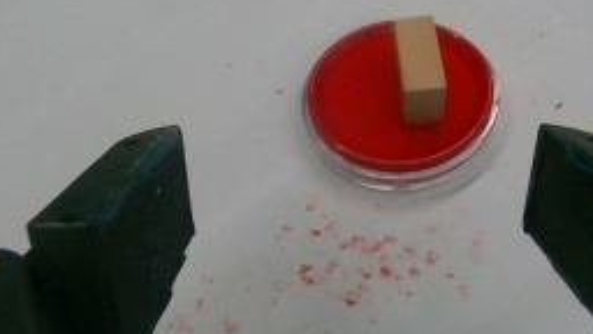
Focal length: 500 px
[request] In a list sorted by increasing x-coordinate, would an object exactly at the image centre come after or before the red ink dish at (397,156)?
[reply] before
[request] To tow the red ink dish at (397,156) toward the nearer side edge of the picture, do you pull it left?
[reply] no
